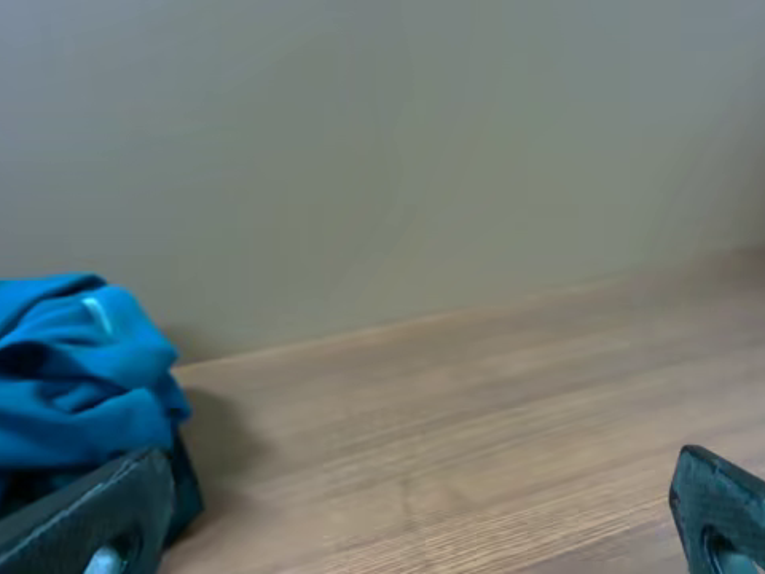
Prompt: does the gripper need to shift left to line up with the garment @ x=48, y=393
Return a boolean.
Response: True

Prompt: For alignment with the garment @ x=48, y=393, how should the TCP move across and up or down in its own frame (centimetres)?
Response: You'd move 22.9 centimetres left and 12.2 centimetres down.

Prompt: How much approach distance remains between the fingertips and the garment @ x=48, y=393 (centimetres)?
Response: 18.0 centimetres in the pointing direction.

